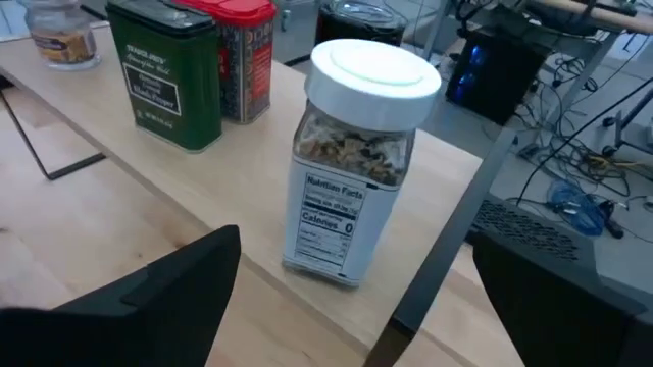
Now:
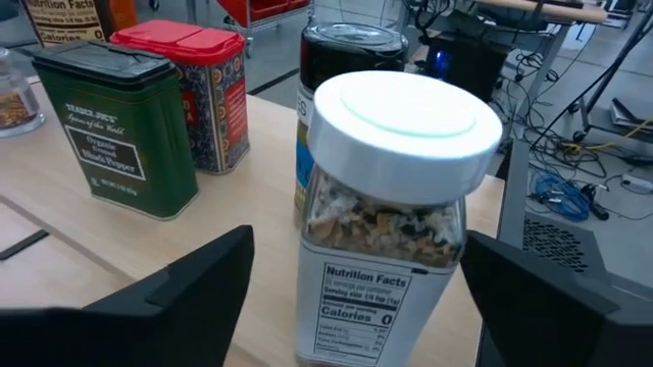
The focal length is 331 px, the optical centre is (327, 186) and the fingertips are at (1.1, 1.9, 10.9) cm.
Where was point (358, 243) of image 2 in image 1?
[331, 159]
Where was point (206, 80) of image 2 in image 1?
[239, 39]
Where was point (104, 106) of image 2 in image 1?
[157, 49]
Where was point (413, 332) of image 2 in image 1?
[369, 244]
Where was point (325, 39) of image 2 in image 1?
[337, 13]
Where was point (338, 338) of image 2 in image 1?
[313, 244]
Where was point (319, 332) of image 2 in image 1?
[300, 237]
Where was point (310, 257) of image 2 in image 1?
[297, 168]
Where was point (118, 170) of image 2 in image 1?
[160, 105]
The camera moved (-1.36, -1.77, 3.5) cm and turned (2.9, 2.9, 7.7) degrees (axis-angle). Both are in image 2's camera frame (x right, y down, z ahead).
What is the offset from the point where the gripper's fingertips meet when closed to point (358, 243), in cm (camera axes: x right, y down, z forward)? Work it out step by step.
Match in image 1: (331, 159)
Lens distortion: small
Corrected for the turn = (331, 159) rotated by (-2.9, -2.9, -7.7) degrees = (312, 177)
Parallax in y = 177 - 243 = -66 px
Pixels from centre = 177 - 186 = -9 px
Depth = (focal length * move down - pixels from centre * move ahead) / parallax = (331 * (-1.77) - (-9) * 3.5) / (-66) = (-585.87 - (-31.5)) / (-66) = -554.37 / (-66) = 8.4 cm
Right of the camera = (x - centre x) * depth / focal length = (358 - 327) * 8.4 / 331 = 0.8 cm
Down from the camera = (y - centre y) * depth / focal length = (243 - 186) * 8.4 / 331 = 1.4 cm
From the fingertips = (right, down, depth) - fingertips = (0.8, 1.4, 8.4) - (1.1, 1.9, 10.9) = (-0.3, -0.5, -2.5) cm
Would the fingertips close on that exact spot? maybe
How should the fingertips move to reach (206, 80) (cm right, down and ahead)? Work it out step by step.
Match in image 1: (239, 39)
Lens distortion: small
Corrected for the turn = (239, 39) rotated by (-2.9, -2.9, -7.7) degrees = (205, 70)
Parallax in y = 70 - 80 = -10 px
Pixels from centre = 70 - 186 = -116 px
Depth = (focal length * move down - pixels from centre * move ahead) / parallax = (331 * (-1.77) - (-116) * 3.5) / (-10) = (-585.87 - (-406)) / (-10) = -179.87 / (-10) = 18.0 cm
Right of the camera = (x - centre x) * depth / focal length = (206 - 327) * 18.0 / 331 = -6.6 cm
Down from the camera = (y - centre y) * depth / focal length = (80 - 186) * 18.0 / 331 = -5.8 cm
From the fingertips = (right, down, depth) - fingertips = (-6.6, -5.8, 18.0) - (1.1, 1.9, 10.9) = (-7.7, -7.7, 7.1) cm
Would the fingertips close on that exact spot? no
